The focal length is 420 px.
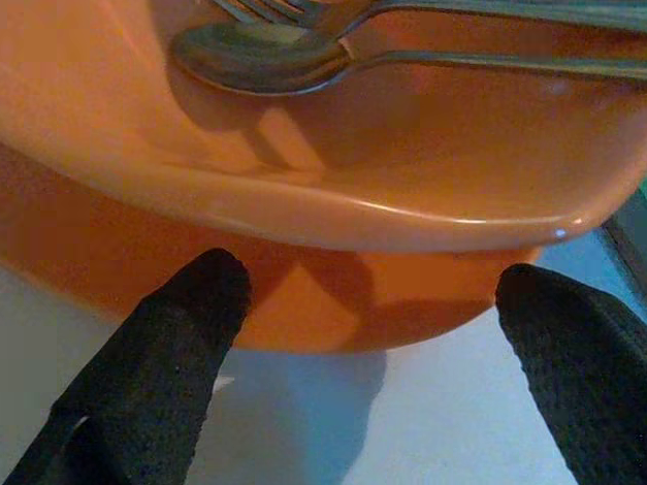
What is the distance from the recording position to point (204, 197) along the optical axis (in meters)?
0.061

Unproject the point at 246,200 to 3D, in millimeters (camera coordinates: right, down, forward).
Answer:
(-11, -6, 61)

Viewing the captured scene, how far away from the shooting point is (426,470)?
0.112m

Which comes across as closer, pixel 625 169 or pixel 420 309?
pixel 625 169

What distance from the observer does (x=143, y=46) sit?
118 mm

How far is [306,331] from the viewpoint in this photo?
0.107 metres

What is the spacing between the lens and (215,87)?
0.125 m

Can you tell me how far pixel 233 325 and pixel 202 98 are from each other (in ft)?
0.235

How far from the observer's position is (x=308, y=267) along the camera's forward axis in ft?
0.369

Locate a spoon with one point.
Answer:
[301, 49]

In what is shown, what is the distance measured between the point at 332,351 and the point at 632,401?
6.3 cm

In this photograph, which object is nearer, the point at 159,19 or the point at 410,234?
the point at 410,234

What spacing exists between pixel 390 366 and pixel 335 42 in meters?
0.096

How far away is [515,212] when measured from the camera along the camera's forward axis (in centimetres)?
7.8

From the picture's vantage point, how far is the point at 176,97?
0.393ft

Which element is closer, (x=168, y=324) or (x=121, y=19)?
(x=168, y=324)

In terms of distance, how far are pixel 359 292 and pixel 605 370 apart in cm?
6.0

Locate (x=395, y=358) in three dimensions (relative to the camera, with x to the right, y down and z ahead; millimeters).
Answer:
(22, 35, 126)
